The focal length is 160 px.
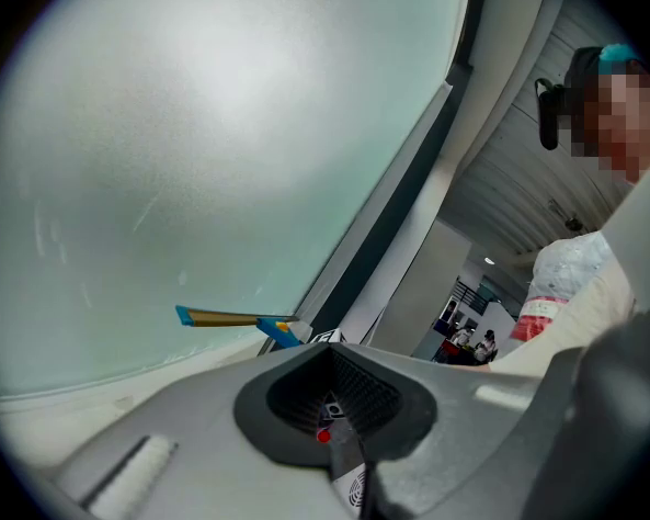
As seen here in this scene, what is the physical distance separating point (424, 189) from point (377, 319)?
1242 mm

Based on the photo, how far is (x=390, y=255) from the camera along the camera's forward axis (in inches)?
51.56

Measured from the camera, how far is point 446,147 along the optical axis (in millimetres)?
1175

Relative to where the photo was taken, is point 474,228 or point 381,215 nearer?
point 381,215

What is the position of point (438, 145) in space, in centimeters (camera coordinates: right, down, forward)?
(43.4, -43.9, 47.8)

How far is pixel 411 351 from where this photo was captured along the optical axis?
117.2 cm

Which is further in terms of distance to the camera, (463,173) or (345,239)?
(463,173)

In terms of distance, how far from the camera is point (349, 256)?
42.6cm

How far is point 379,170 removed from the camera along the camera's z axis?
402 millimetres

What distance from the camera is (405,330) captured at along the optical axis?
121.9 cm

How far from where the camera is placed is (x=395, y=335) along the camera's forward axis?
1.23m

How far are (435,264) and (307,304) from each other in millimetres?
1256

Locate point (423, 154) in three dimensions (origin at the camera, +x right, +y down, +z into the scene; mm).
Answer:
(329, -355, 446)

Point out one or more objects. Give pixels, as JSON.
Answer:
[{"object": "squeegee", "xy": [239, 320]}, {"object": "glass", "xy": [194, 143]}]

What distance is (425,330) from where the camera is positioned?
3.833 feet

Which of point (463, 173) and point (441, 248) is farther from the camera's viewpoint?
point (463, 173)

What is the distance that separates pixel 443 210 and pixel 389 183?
2619 millimetres

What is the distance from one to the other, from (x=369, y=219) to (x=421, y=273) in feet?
3.57
